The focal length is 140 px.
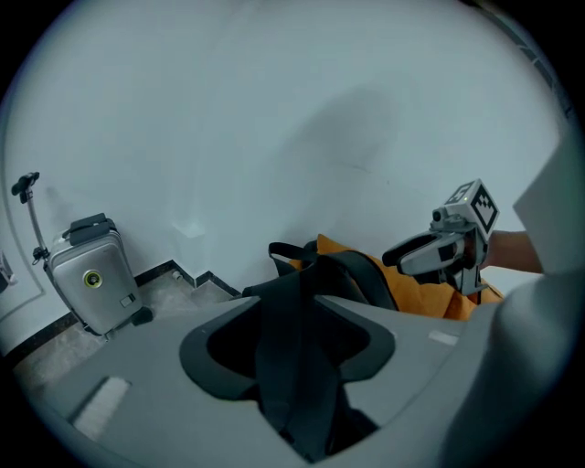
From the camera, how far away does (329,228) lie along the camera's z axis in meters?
0.545

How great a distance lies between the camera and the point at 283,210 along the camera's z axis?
1.926 feet

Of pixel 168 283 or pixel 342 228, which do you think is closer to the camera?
pixel 342 228

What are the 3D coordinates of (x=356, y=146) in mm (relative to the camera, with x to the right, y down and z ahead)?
(238, -313, 428)

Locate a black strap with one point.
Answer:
(297, 366)

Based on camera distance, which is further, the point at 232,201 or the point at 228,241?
the point at 228,241

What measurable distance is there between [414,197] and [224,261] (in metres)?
1.026

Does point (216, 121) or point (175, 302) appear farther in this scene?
point (175, 302)

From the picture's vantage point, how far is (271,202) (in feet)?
1.947

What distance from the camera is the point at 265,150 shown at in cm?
53.3

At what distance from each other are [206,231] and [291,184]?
61.7cm

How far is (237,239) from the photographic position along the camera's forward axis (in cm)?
71.8

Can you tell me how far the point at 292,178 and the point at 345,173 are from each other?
20.7 centimetres

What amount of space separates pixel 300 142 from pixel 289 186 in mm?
181

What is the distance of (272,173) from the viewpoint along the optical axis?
554mm

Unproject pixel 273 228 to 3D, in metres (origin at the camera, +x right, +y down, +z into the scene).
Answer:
(-0.081, -0.015, 0.627)

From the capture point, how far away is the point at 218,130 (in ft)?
1.855

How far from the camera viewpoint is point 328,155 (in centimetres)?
46.9
